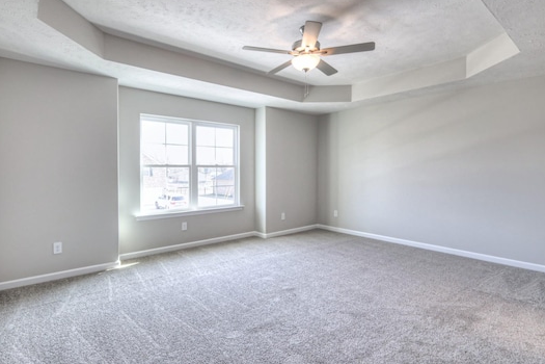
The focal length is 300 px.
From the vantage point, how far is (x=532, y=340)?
8.08ft

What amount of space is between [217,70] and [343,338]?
347 centimetres

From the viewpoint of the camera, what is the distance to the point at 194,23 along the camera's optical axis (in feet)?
9.66

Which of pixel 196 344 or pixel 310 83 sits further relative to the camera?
pixel 310 83

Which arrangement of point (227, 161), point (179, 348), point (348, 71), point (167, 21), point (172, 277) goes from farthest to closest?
point (227, 161) > point (348, 71) > point (172, 277) > point (167, 21) > point (179, 348)

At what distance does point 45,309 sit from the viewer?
2.70m

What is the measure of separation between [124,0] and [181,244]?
3.45m

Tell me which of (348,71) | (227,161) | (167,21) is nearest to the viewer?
(167,21)

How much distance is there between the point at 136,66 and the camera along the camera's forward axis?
3.35 m

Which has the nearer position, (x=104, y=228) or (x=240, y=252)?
(x=104, y=228)

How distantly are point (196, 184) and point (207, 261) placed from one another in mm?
1369

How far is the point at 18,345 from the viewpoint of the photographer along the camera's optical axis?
7.05 feet

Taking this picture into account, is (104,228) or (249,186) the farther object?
(249,186)

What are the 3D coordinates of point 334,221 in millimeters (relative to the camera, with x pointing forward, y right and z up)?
(6339, 1253, -790)

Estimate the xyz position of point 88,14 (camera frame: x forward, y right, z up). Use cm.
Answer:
(268, -172, 156)

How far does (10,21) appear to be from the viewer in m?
2.28

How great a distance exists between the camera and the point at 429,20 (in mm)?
2999

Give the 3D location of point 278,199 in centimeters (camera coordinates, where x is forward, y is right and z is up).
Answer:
(584, 10, -32)

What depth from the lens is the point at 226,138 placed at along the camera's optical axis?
5449mm

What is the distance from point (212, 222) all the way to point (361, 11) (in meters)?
3.77

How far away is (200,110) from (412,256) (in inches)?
156

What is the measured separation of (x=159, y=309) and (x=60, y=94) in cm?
269

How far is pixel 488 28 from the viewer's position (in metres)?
3.19
